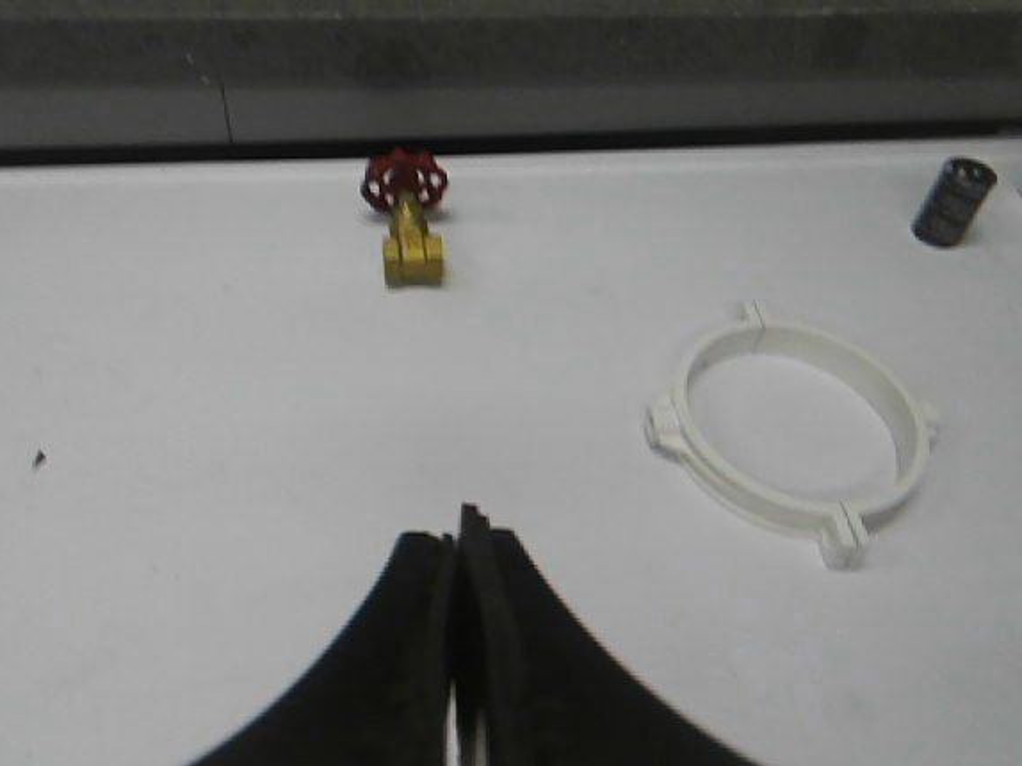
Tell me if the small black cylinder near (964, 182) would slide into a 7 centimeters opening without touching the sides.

yes

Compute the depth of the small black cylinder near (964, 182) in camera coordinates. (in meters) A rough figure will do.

0.51

